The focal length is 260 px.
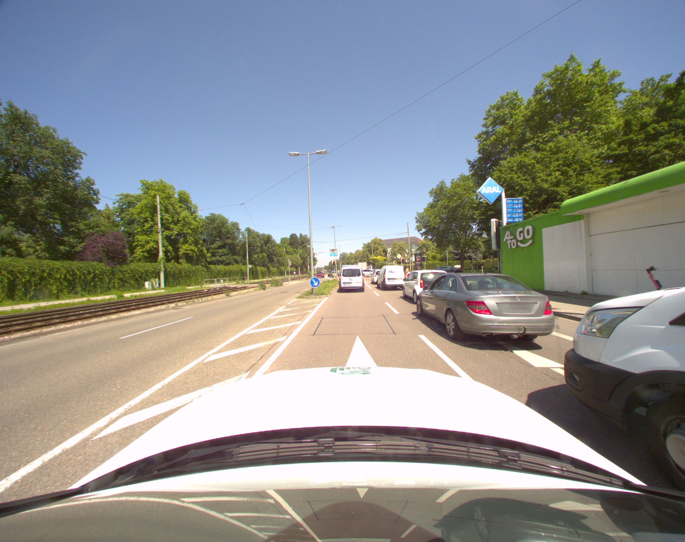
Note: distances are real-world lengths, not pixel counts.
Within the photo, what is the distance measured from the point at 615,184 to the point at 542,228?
4.55m

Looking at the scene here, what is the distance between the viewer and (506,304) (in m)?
4.77

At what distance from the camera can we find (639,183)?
7.69 m

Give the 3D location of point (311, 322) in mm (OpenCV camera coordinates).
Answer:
(-1053, 1544, 7609)

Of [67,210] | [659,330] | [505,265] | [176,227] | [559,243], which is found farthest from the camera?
[176,227]

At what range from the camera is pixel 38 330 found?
8412mm

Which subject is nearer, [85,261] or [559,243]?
[559,243]

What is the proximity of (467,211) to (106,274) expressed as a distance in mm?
57622

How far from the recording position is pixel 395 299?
512 inches

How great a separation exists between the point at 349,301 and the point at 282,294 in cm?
733

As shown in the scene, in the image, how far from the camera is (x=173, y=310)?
12.4 meters

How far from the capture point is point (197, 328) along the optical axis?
7.30 metres

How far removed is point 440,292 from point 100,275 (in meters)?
28.3

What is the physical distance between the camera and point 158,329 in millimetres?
7593

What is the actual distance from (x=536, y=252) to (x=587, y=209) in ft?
13.1

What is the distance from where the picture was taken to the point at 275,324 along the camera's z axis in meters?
7.42

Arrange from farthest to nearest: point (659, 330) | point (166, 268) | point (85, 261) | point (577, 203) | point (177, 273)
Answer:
1. point (177, 273)
2. point (166, 268)
3. point (85, 261)
4. point (577, 203)
5. point (659, 330)

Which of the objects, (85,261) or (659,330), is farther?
(85,261)

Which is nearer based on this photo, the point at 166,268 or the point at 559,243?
the point at 559,243

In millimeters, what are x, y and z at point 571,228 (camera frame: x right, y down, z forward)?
(9803, -1756, 11196)

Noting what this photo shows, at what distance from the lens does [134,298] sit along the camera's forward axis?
19524 millimetres

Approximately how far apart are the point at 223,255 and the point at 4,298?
40.1 metres

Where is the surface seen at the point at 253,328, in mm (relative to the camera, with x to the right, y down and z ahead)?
(-2530, 1559, 6936)
